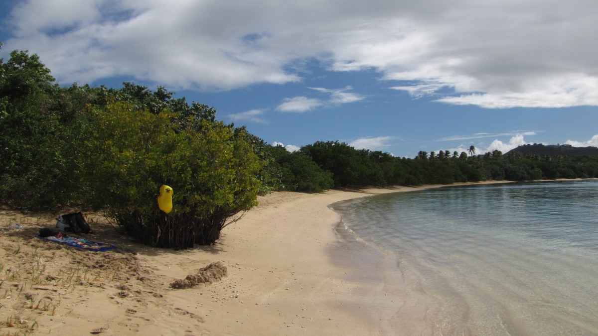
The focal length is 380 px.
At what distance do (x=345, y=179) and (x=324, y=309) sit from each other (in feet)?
150

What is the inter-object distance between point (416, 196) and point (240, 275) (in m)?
37.4

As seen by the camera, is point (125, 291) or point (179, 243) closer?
point (125, 291)

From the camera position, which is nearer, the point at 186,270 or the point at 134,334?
the point at 134,334

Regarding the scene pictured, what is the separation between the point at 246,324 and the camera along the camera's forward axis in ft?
16.3

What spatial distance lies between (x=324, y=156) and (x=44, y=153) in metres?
42.9

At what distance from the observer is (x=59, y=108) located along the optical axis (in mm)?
16391

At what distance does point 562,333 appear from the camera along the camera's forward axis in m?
5.67

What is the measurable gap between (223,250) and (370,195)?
3636 centimetres

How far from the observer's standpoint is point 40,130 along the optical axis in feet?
39.9

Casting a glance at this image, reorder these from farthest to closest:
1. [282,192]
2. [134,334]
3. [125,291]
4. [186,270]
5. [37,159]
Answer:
1. [282,192]
2. [37,159]
3. [186,270]
4. [125,291]
5. [134,334]

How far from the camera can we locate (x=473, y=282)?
8.03 metres

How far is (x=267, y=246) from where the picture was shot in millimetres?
10812

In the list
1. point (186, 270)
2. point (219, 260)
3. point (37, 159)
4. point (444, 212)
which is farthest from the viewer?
point (444, 212)

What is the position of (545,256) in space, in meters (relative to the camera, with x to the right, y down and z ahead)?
(6.90, 2.48, 10.74)

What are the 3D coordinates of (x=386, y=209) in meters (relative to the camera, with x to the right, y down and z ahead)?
(5.88, 2.77, 25.72)

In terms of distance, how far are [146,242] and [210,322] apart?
477 centimetres

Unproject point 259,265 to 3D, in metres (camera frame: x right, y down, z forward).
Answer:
(-0.86, 2.14, 8.48)

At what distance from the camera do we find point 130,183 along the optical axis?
835cm

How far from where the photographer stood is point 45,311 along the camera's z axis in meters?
4.06

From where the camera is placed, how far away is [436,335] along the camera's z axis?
5.37 metres

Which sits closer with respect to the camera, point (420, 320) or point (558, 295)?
point (420, 320)

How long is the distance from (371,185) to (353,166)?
27.8 feet
